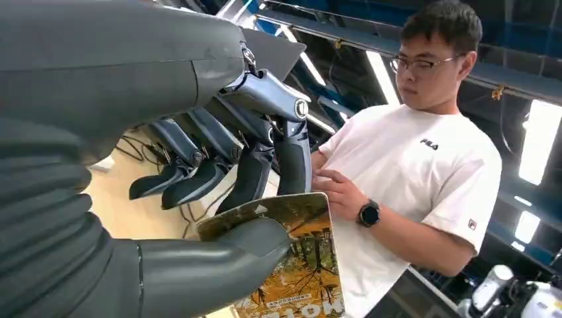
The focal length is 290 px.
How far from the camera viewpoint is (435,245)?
60.7cm

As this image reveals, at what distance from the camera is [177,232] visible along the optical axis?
623mm

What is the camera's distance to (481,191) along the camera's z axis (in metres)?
0.63

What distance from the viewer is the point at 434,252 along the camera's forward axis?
608 mm
